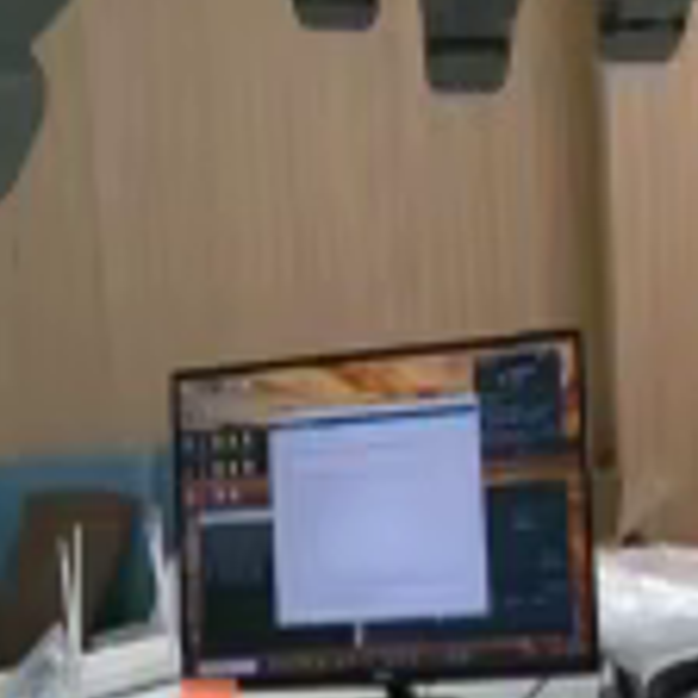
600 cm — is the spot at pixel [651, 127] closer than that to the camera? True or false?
True

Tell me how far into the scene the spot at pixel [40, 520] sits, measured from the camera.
The spot at pixel [40, 520] lies at roughly 252 cm from the camera.

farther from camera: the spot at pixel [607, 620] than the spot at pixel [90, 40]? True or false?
False

